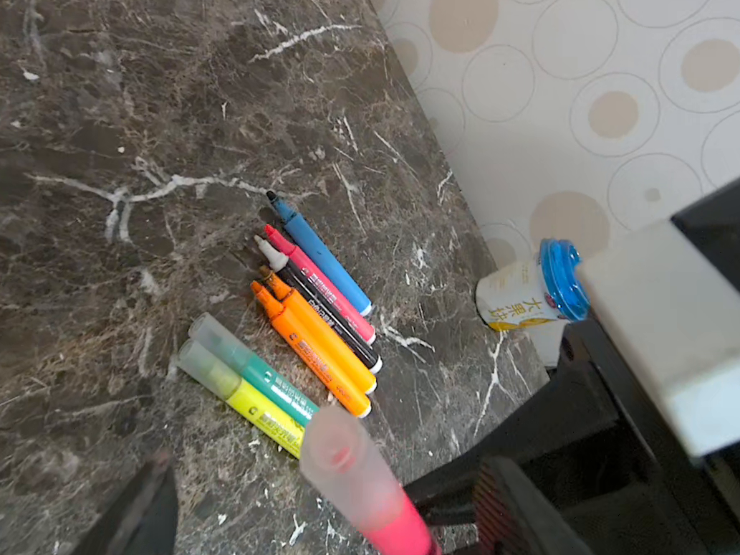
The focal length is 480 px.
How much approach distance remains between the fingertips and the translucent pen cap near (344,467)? 0.4 in from the fingertips.
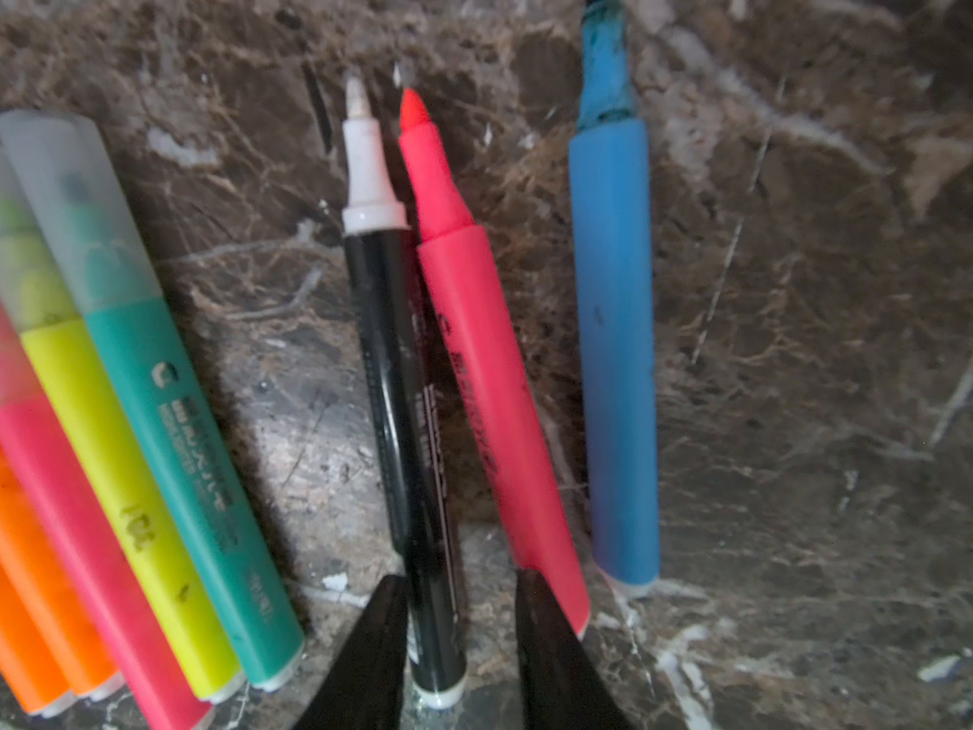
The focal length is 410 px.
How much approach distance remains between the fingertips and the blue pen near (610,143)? 0.9 in from the fingertips.
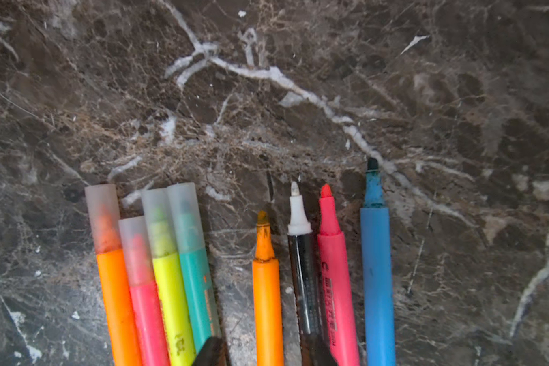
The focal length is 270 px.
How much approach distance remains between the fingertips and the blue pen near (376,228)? 2.5 in from the fingertips.
